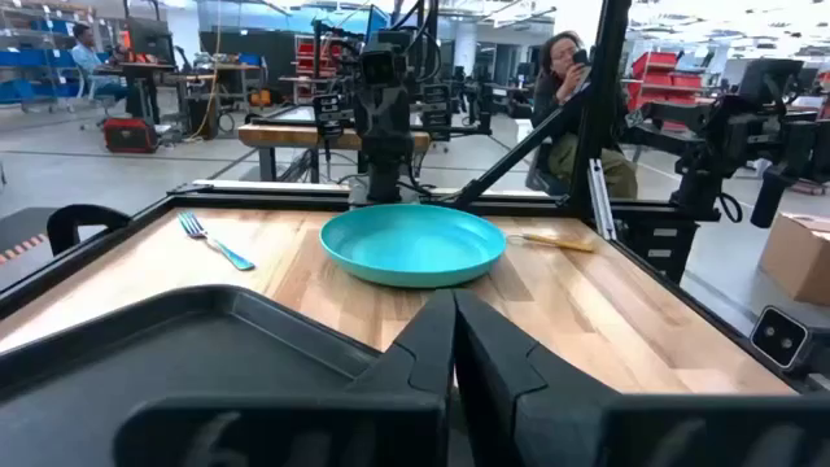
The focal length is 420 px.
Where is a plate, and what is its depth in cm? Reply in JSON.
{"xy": [407, 245], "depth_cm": 62.6}
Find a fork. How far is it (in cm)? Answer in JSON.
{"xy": [195, 228], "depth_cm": 63.9}
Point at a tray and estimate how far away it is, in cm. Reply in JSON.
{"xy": [205, 339], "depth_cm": 38.7}
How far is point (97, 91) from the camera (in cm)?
494.9
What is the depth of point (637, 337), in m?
0.431
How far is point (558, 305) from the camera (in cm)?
48.6
